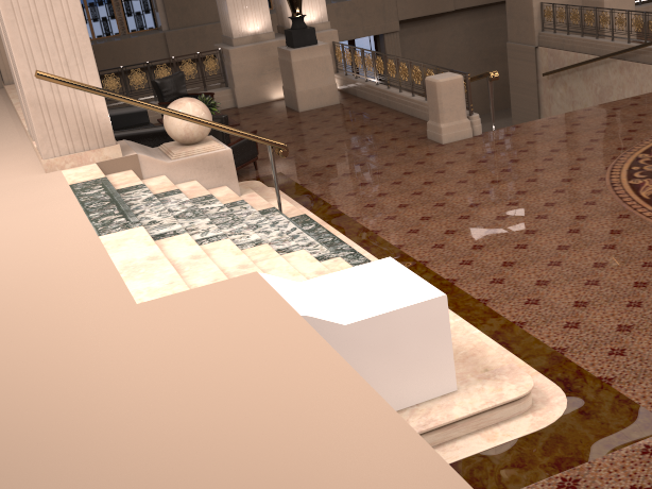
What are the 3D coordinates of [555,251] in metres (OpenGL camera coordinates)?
(2.02, -0.06, -8.12)

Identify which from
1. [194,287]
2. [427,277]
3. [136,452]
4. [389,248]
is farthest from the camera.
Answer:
[389,248]

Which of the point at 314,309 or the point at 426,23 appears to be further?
the point at 426,23

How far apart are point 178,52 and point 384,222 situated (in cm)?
1400

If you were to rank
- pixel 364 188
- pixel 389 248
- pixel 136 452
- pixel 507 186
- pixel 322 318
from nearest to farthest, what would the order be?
pixel 136 452
pixel 322 318
pixel 389 248
pixel 507 186
pixel 364 188

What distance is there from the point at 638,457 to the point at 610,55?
1169 centimetres

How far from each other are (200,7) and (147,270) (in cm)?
1725

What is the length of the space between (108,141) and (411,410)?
508 cm

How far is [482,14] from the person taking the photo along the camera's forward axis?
25.4m

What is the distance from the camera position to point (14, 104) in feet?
41.7

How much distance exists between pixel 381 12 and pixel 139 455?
20.9 meters

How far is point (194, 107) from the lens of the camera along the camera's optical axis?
992 centimetres

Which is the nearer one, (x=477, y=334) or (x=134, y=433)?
(x=134, y=433)

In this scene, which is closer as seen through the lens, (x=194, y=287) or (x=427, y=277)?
(x=194, y=287)

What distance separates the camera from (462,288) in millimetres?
7667

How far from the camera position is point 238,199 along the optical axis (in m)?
9.45

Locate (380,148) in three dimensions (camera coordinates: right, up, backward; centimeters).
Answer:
(72, 125, -1235)

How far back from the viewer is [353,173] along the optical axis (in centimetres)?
1140

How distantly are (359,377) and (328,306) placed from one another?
50.4 inches

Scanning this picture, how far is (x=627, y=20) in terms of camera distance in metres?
16.9

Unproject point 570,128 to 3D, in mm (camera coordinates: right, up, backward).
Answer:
(3147, 1497, -11947)

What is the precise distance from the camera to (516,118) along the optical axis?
62.8 feet

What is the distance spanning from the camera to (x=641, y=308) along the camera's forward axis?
6803 mm
